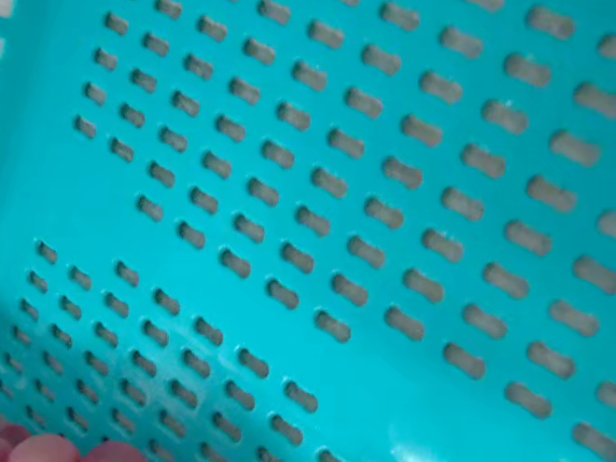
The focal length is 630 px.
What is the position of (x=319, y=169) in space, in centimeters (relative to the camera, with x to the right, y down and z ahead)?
(0.3, -1.3, 15.9)

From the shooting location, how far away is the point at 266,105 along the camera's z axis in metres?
0.165

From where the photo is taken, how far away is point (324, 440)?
0.153m

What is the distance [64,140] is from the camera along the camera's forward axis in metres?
0.196

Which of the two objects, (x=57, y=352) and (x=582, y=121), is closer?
(x=582, y=121)

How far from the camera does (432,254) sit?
14.3cm

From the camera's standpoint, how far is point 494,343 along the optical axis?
5.35 inches

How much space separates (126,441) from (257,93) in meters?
0.099

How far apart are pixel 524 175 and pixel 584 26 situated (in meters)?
0.029

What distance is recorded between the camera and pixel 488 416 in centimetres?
13.6

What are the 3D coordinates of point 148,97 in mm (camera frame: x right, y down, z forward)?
(-43, -32, 183)

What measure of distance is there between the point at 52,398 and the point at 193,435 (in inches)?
2.18

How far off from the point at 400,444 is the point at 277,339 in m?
0.040

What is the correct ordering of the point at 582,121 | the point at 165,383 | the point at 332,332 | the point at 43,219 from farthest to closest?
the point at 43,219, the point at 165,383, the point at 332,332, the point at 582,121

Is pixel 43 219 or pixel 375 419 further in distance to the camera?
pixel 43 219

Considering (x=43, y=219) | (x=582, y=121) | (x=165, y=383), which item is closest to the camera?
(x=582, y=121)

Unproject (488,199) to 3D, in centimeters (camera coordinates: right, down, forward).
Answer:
(4.0, -0.6, 13.9)

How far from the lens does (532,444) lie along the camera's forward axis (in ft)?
0.429

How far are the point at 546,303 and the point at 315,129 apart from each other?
6.7 cm

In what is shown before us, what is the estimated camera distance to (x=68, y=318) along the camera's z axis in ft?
0.635

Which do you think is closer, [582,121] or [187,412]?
[582,121]

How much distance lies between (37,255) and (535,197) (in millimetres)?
147

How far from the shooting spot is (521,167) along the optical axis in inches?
5.35
